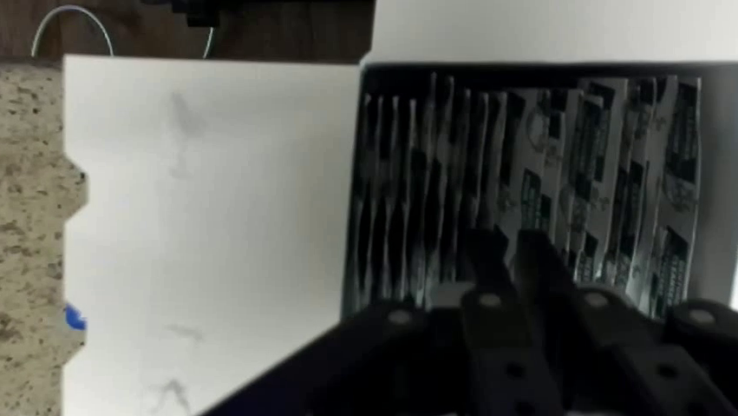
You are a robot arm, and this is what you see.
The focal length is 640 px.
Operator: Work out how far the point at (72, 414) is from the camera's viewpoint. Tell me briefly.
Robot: Roughly 14.7 cm.
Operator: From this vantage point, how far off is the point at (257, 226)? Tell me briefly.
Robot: Looks like 15.3 cm.
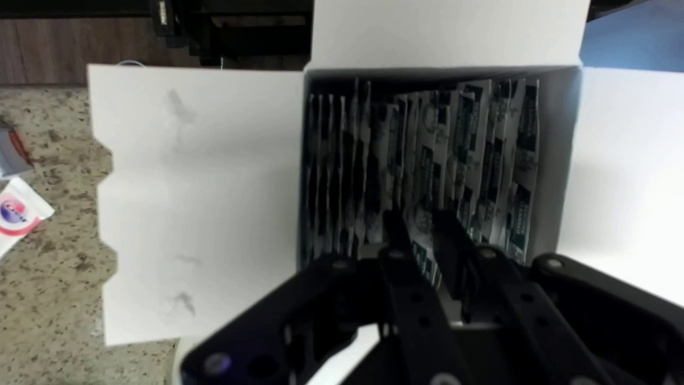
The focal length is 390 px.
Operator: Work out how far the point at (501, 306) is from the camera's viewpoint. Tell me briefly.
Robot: Roughly 9.8 cm.
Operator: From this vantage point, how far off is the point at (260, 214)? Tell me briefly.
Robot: Looks like 14.0 cm.
